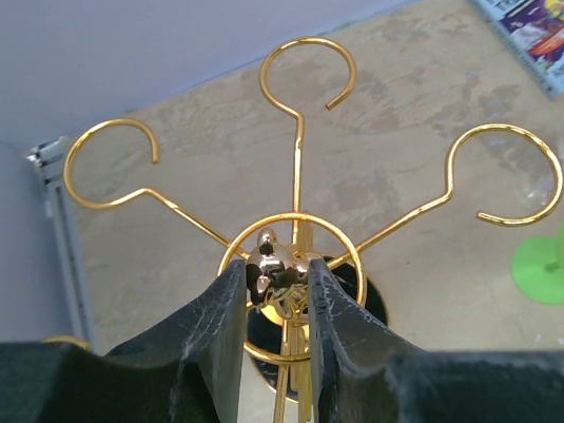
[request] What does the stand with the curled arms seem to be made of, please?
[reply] It seems to be made of gold-coloured metal wire.
[request] Please report how much more distance separates the camera from pixel (420, 40) than from pixel (440, 295). Answer in inches. Round it.
[reply] Approximately 4 inches.
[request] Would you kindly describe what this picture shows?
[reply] A dark two-fingered gripper is at the top of a gold wire stand with curled arms, above a mottled grey-beige surface with a green item and a colourful printed item at the right.
[request] Compare the depth of pixel (513, 277) and the gold knob at (272, 265). Which is farther?
[reply] Pixel (513, 277).
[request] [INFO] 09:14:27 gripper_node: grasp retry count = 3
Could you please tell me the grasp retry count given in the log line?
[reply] The grasp retry count is 3.
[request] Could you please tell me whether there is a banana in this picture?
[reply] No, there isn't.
